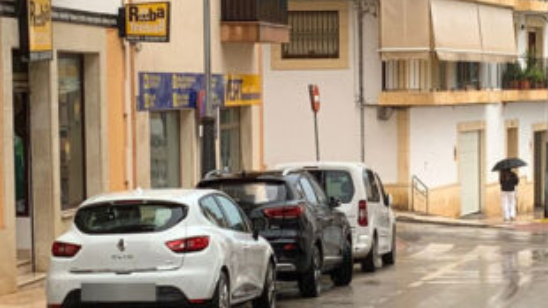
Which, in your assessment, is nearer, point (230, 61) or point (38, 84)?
point (38, 84)

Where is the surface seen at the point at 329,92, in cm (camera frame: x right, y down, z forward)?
(162, -177, 5102)

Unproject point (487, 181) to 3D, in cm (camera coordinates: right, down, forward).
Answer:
(710, 90, 5817)

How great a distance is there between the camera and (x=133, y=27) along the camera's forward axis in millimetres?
28456

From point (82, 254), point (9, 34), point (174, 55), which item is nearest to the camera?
point (82, 254)

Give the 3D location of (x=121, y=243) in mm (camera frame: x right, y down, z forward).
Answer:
(-1551, 909, 17922)

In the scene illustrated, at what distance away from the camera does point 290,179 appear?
23.5 metres

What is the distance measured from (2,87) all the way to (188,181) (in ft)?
30.4

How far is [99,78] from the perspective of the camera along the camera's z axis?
92.2 feet

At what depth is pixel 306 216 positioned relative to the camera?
2311 centimetres

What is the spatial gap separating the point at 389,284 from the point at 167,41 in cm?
639

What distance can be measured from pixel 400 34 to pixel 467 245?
13094mm

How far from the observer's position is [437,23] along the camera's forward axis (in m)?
50.3

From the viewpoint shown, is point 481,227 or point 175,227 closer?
point 175,227

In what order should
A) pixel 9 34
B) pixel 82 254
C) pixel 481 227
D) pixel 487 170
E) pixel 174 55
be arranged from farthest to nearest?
1. pixel 487 170
2. pixel 481 227
3. pixel 174 55
4. pixel 9 34
5. pixel 82 254

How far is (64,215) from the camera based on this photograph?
88.7 ft

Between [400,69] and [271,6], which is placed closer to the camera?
[271,6]

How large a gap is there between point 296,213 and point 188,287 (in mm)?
5058

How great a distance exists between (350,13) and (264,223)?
1134 inches

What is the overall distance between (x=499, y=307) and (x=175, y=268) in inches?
207

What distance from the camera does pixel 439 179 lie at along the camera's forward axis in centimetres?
5315

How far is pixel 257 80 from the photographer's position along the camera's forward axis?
3719cm

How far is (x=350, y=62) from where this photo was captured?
50865mm
